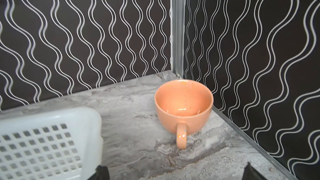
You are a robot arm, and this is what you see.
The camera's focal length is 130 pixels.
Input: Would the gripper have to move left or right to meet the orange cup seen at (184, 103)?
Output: right
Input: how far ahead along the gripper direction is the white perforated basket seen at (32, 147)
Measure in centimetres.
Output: 7.6
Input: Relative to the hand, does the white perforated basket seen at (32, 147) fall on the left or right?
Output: left
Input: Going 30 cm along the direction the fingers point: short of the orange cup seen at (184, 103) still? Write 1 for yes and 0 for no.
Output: 0
